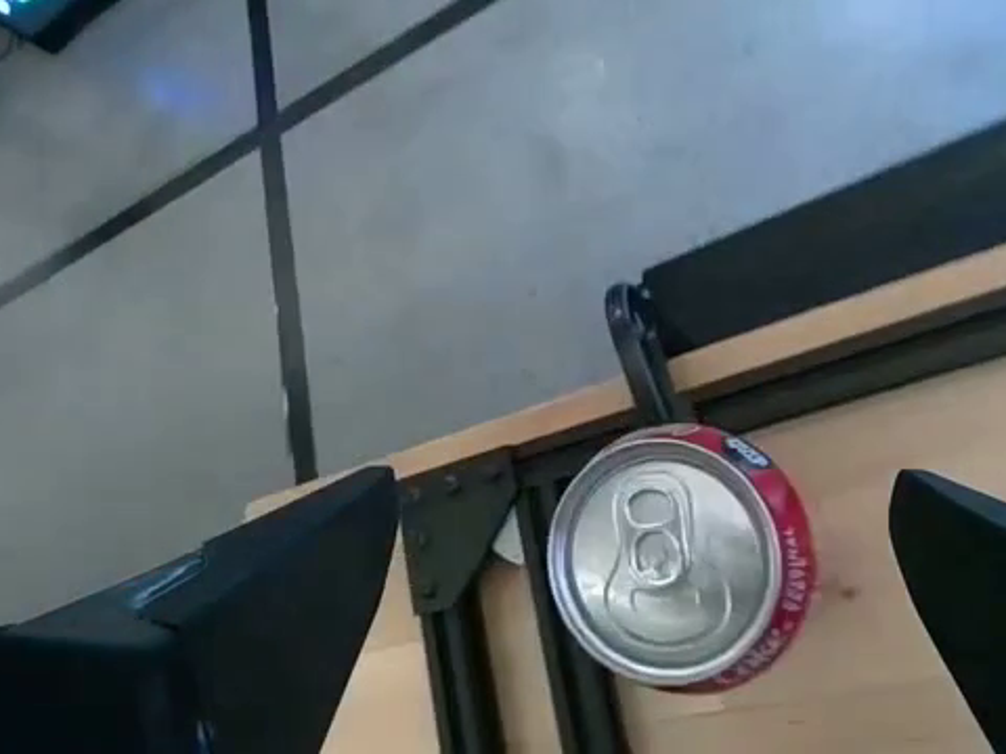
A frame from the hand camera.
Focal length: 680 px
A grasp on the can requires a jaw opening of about 6.0 centimetres.
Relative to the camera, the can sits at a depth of 15.0 centimetres.
